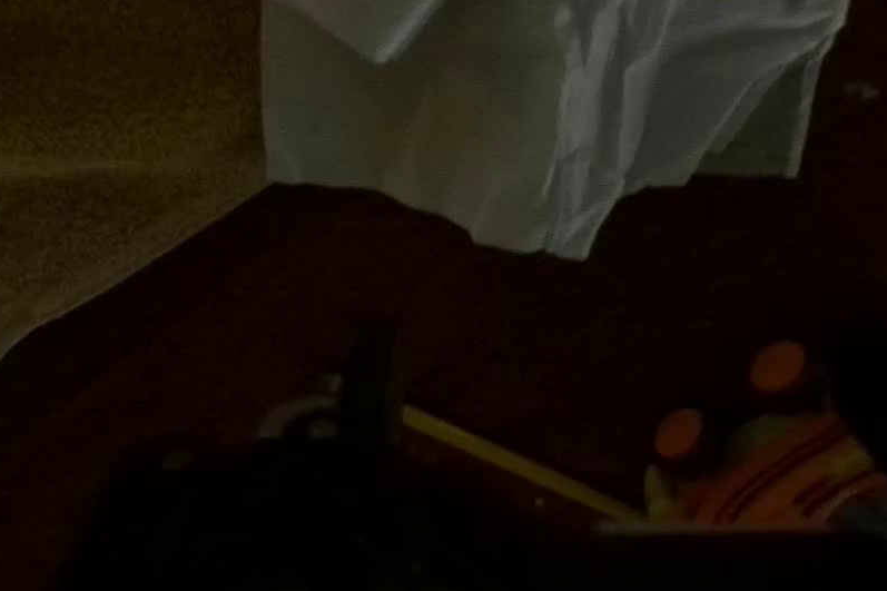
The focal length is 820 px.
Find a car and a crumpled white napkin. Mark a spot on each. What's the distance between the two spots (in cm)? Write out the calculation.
Car: pixel (781, 474), depth ~ 27.5 cm
Crumpled white napkin: pixel (465, 107), depth ~ 20.8 cm
Offset in the image plane ~ 15.5 cm
Depth offset = 27.5 - 20.8 = 6.7 cm
Total distance = sqrt(offset in the image plane**2 + depth offset**2) = sqrt(15.5**2 + 6.7**2) = 16.9 cm
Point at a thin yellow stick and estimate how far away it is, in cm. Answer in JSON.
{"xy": [522, 464], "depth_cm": 31.6}
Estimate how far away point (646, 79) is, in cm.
21.5
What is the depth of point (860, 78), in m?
0.242
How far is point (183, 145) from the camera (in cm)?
23.8
